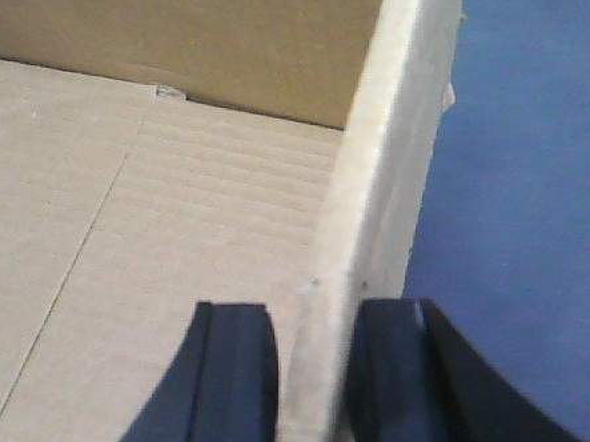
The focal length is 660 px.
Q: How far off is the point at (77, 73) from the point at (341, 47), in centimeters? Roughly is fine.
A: 16 centimeters.
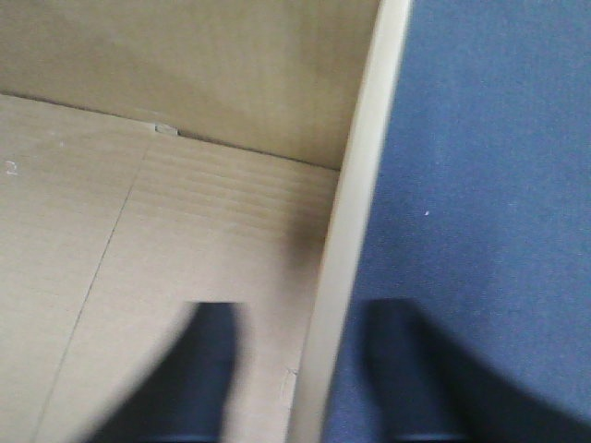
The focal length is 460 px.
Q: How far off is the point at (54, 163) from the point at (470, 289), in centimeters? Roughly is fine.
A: 30 centimeters.
